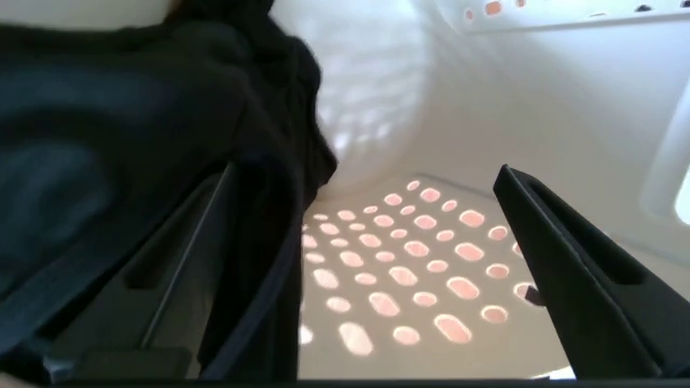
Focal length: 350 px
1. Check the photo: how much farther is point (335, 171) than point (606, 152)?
~171 millimeters
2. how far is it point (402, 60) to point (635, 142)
~259 millimeters
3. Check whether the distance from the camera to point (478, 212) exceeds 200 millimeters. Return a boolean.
true
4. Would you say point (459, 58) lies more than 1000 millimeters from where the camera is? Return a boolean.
false
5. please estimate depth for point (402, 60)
~436 millimeters
